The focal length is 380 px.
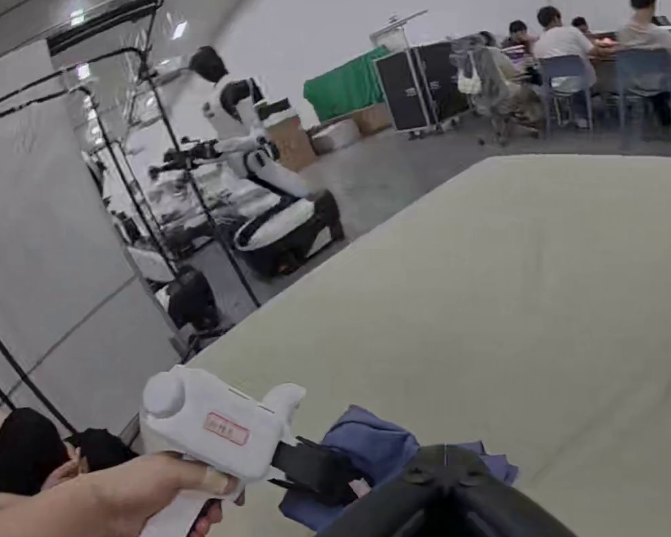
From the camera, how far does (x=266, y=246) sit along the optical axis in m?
2.397

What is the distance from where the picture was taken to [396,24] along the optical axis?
667.4 cm

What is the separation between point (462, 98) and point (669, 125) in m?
3.253

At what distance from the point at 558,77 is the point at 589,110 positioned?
0.420m

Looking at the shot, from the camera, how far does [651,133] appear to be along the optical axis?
2401mm

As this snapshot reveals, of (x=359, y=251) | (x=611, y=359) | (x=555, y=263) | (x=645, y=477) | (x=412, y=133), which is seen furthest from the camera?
(x=412, y=133)

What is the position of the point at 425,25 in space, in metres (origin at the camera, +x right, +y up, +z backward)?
(1.403, 4.621, -6.225)

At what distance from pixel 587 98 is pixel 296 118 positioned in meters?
5.319

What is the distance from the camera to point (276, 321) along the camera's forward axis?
2.951 feet

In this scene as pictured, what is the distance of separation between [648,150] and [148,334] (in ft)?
11.308

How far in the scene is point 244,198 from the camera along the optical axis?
320.8 cm

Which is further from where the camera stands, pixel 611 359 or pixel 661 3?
pixel 661 3

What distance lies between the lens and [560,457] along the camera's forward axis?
1.067ft

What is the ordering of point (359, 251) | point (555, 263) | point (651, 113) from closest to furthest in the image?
point (555, 263)
point (359, 251)
point (651, 113)

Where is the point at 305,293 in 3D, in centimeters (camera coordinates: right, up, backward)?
(-7.5, -6.2, -96.3)

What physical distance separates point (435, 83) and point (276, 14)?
696.3 cm

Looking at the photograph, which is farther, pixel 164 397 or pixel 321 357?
pixel 321 357

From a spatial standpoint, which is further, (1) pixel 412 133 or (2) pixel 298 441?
(1) pixel 412 133

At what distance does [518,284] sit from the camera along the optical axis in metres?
0.623

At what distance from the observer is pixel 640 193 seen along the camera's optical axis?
705 mm

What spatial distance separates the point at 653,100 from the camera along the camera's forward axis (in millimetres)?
2296

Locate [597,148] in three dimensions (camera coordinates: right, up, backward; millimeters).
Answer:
(2040, 1029, -2494)

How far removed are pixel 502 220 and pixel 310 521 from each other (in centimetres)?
78.6
